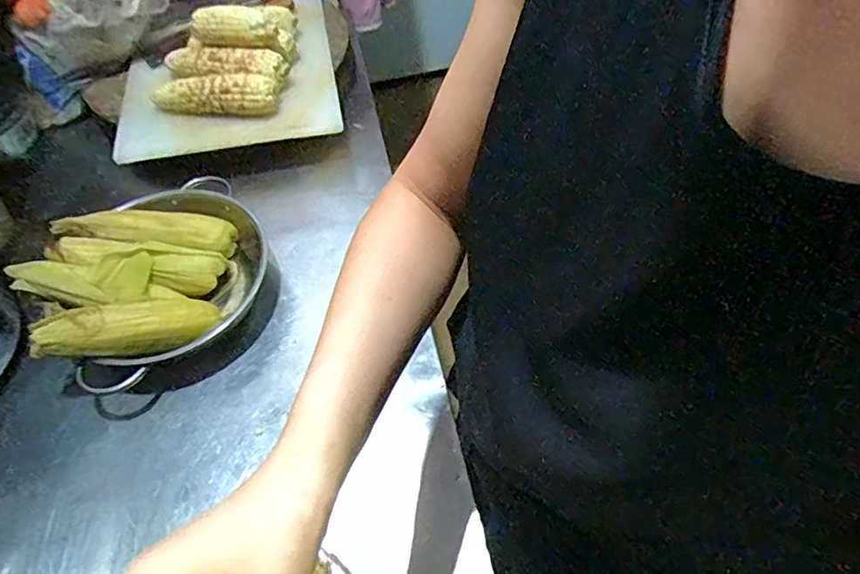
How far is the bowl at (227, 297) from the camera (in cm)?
72.7
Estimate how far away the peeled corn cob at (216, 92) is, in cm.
84.8
